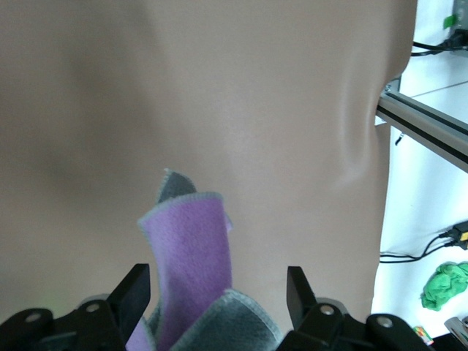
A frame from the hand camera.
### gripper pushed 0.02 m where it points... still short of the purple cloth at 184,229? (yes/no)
Yes.

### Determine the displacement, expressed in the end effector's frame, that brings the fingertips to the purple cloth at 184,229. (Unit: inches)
It's 1.1 in left, 0.9 in up and 1.6 in forward.

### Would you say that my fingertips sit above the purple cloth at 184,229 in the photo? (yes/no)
No.

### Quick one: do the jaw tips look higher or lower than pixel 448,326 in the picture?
The jaw tips are higher in the picture.

